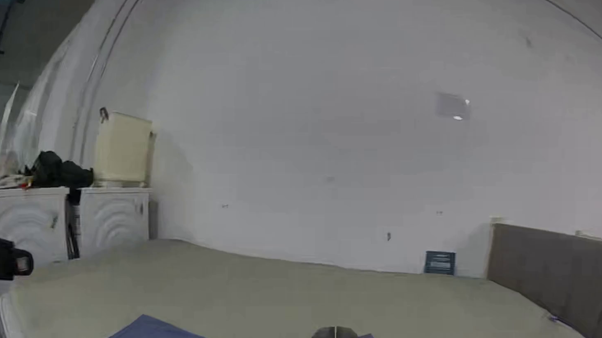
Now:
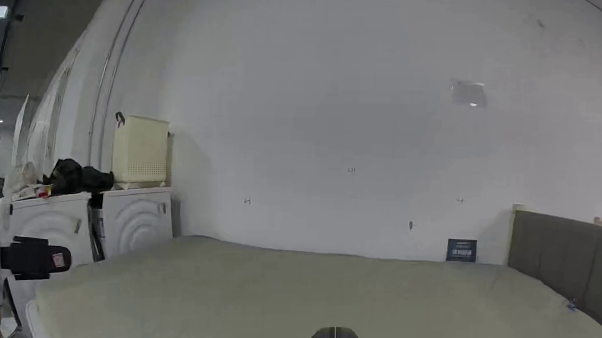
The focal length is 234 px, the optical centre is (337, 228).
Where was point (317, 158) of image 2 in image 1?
[297, 165]
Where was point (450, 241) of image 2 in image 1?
[428, 253]
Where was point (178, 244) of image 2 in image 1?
[154, 246]
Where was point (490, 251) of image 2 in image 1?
[469, 263]
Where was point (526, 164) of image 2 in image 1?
[507, 178]
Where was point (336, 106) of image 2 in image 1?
[319, 114]
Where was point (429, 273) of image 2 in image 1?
[409, 284]
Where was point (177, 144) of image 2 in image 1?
[159, 145]
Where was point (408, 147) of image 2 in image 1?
[389, 158]
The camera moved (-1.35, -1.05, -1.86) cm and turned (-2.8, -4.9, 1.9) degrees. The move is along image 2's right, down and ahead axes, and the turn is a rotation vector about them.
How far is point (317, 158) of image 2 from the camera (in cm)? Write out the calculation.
Match in image 1: (297, 165)
Lens distortion: small
Without the rotation = (297, 165) rotated by (2.8, 4.9, -1.9) degrees = (315, 154)
Shift in y = 154 - 158 = -4 px, too small to triangulate
Depth by eye ≈ 126.4 cm
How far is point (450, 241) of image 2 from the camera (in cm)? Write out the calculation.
Match in image 1: (428, 253)
Lens distortion: too large to triangulate
Depth by eye ≈ 120.6 cm
